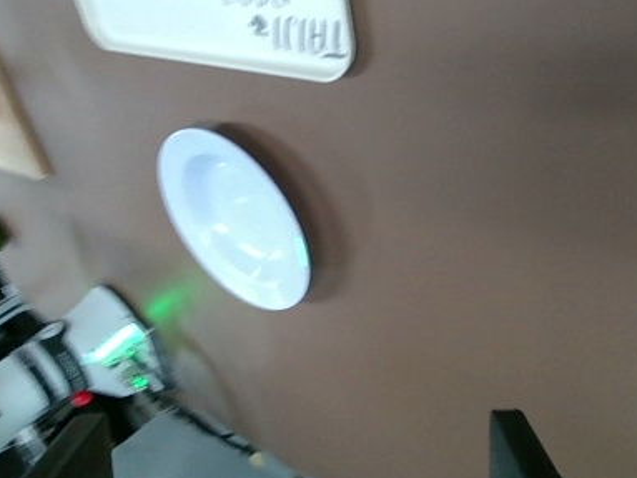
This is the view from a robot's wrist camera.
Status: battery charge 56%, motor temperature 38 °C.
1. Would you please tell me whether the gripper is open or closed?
The gripper is open, with its dark fingers spread well apart.
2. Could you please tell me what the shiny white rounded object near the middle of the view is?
A white plate or shallow bowl.
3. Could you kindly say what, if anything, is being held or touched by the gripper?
The gripper does not appear to be holding or touching anything.
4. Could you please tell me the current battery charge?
56%.
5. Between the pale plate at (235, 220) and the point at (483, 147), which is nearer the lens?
the point at (483, 147)
